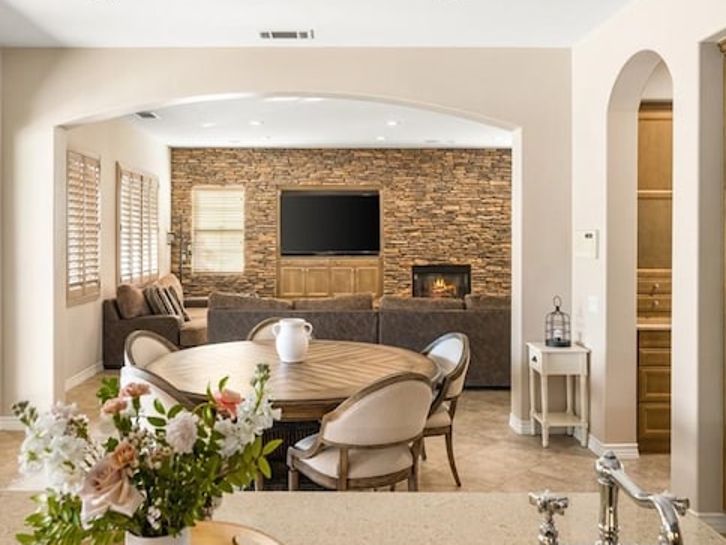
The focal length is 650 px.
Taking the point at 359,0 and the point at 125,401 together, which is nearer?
the point at 125,401

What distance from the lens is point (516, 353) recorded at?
16.7 feet

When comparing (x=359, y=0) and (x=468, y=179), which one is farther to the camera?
(x=468, y=179)

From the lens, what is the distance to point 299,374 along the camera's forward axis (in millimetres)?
3255

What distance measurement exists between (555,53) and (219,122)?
165 inches

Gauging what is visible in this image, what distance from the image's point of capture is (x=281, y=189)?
32.8ft

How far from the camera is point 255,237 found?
998 centimetres

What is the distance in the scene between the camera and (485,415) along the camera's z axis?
5.53 metres

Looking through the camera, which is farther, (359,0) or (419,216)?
(419,216)

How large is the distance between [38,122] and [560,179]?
3.92m

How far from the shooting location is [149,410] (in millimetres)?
2818

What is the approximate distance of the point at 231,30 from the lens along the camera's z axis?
14.3ft

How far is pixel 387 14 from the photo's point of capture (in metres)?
4.09

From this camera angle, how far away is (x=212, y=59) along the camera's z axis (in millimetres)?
4736

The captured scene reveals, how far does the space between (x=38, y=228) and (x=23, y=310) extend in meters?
0.62

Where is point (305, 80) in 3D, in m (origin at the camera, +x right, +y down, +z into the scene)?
(-0.43, -1.42, 4.79)

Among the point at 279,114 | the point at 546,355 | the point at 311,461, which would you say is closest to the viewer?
the point at 311,461

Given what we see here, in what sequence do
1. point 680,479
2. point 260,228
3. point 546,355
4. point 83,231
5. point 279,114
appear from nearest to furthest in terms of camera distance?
point 680,479, point 546,355, point 83,231, point 279,114, point 260,228

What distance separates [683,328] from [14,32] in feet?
14.9

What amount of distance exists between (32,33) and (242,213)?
5.69 m

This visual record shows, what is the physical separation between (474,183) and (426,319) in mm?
4538

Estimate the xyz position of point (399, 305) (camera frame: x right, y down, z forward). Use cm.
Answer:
(34, 31, 622)

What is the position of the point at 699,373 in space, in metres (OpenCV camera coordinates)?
(1.65, 0.49, 3.34)
